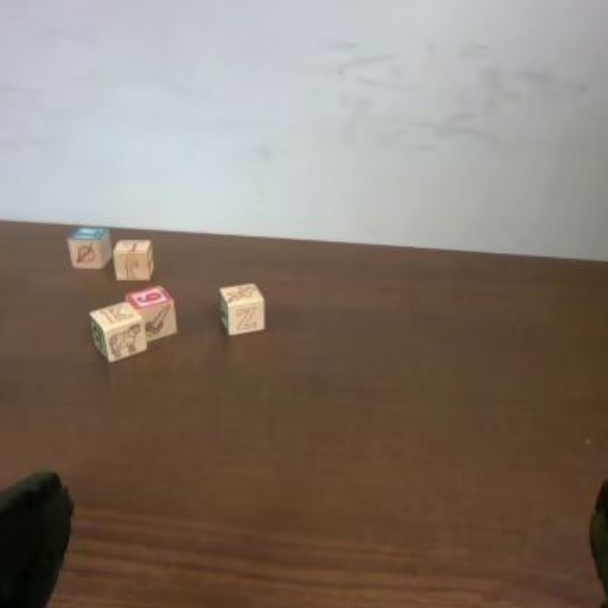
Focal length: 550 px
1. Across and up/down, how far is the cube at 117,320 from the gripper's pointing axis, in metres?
left: 0.160 meters and down: 0.111 meters
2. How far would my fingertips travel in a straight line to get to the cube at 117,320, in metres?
0.353 meters
